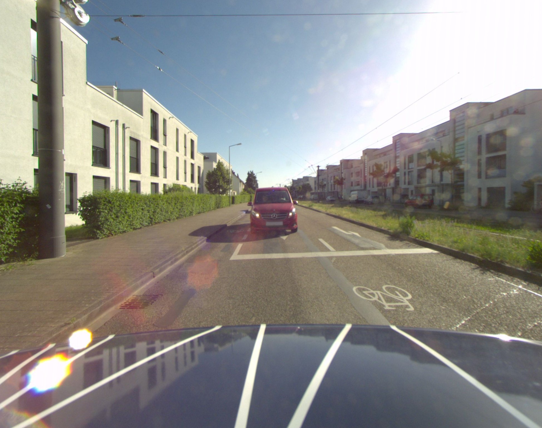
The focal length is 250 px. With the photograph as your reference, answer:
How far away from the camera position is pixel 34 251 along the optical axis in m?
5.71

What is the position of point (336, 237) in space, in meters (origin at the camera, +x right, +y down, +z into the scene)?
(2.44, 0.87, 9.70)

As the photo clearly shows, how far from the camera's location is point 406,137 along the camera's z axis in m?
47.2

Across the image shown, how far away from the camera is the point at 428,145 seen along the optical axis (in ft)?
131

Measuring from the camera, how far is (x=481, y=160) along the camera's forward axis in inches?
1201

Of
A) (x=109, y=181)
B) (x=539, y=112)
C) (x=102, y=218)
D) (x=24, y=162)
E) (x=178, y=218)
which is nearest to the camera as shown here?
(x=102, y=218)

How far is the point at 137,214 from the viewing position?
10.5 metres

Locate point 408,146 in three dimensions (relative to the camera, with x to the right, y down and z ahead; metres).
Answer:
(25.61, -12.67, 47.41)

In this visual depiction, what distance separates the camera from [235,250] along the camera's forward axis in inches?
314

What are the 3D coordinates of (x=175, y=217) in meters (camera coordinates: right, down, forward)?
(-5.68, 0.16, 14.70)

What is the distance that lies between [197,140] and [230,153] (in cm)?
502

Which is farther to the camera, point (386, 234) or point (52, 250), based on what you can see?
point (386, 234)

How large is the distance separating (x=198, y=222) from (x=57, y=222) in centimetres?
883

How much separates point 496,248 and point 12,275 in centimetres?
1114

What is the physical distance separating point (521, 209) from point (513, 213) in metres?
3.01

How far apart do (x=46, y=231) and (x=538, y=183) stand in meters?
32.1

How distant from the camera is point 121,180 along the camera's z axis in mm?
15066

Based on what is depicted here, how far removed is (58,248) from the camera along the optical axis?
583 cm

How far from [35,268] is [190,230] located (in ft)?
20.0

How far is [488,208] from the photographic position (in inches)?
1076

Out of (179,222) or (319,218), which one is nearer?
(179,222)

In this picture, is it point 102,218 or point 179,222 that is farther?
point 179,222

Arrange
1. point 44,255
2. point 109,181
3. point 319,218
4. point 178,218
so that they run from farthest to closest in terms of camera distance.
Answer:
point 319,218 > point 178,218 > point 109,181 > point 44,255
